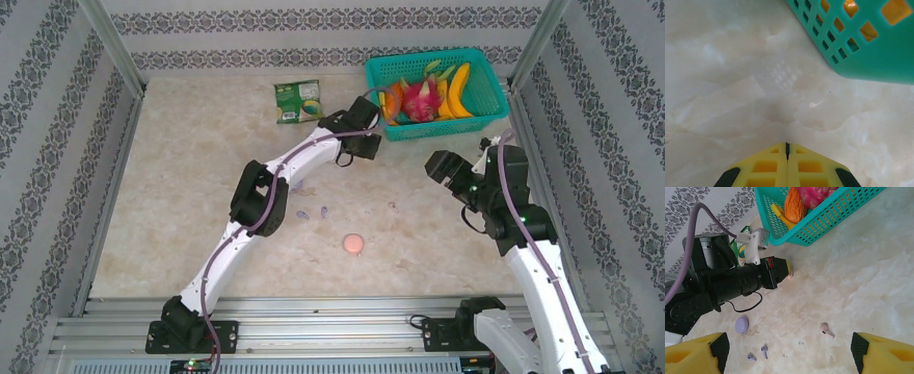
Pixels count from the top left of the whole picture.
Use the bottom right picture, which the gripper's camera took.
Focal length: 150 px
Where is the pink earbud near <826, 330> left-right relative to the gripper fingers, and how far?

Right 73 mm

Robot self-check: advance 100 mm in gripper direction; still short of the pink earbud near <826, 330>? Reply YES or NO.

YES

